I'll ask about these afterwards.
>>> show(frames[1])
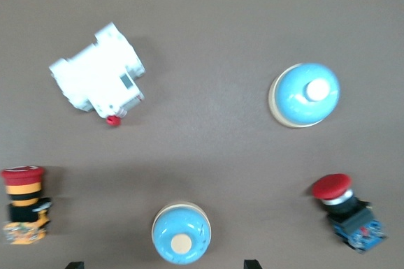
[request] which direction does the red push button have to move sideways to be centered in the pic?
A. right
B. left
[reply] B. left
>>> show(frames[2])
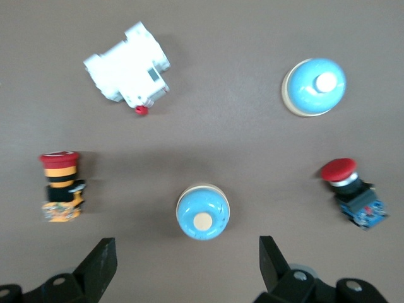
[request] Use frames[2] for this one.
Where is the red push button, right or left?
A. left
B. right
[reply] B. right
